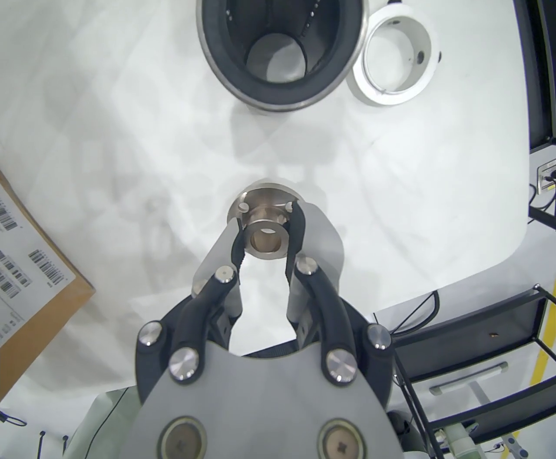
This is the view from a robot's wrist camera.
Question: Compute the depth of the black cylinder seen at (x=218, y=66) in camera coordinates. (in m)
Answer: It's about 0.065 metres away.

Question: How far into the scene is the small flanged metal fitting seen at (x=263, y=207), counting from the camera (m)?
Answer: About 0.125 metres from the camera.

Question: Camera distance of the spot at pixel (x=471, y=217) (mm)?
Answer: The depth is 157 millimetres.

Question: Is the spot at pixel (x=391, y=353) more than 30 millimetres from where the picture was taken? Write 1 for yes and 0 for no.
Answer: 1

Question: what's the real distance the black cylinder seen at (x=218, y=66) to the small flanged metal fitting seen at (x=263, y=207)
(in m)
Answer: About 0.075 metres.

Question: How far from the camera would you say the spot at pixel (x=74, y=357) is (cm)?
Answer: Its depth is about 25.6 centimetres.

